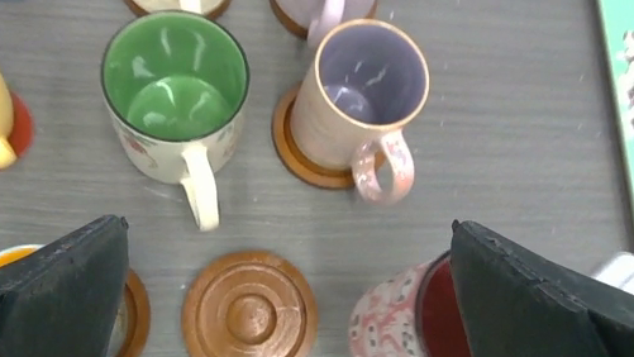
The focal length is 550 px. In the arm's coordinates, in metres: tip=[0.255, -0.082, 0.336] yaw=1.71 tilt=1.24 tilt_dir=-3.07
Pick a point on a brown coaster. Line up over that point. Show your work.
Brown coaster: at (251, 317)
Going straight down, the gripper lands at: (217, 324)
Error right in the picture ~ 0.027 m
Error up in the picture ~ 0.005 m
Picture right, in the arm's axes = (cos(yaw), sin(yaw)) = (cos(1.71), sin(1.71)) = (-0.139, 0.990)
Picture up, in the arm's axes = (-sin(yaw), cos(yaw)) = (-0.990, -0.139)
Move = error right * picture right + error up * picture up = 0.027 * (-0.139, 0.990) + 0.005 * (-0.990, -0.139) = (-0.009, 0.026) m
Target = tip + move = (0.255, -0.082) + (-0.009, 0.026) = (0.246, -0.056) m
Distance to move = sqrt((-0.009)**2 + 0.026**2) = 0.028 m
Lined up to begin with (within 0.02 m)? 0.028 >= 0.02, so no
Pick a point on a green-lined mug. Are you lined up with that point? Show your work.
Green-lined mug: at (176, 66)
Going straight down, the gripper lands at: (217, 324)
Error right in the picture ~ -0.046 m
Error up in the picture ~ 0.204 m
Picture right, in the arm's axes = (cos(yaw), sin(yaw)) = (cos(1.71), sin(1.71)) = (-0.139, 0.990)
Picture up, in the arm's axes = (-sin(yaw), cos(yaw)) = (-0.990, -0.139)
Move = error right * picture right + error up * picture up = -0.046 * (-0.139, 0.990) + 0.204 * (-0.990, -0.139) = (-0.196, -0.074) m
Target = tip + move = (0.255, -0.082) + (-0.196, -0.074) = (0.059, -0.156) m
Distance to move = sqrt((-0.196)**2 + (-0.074)**2) = 0.210 m
Lined up (within 0.02 m)? 0.210 >= 0.02, so no
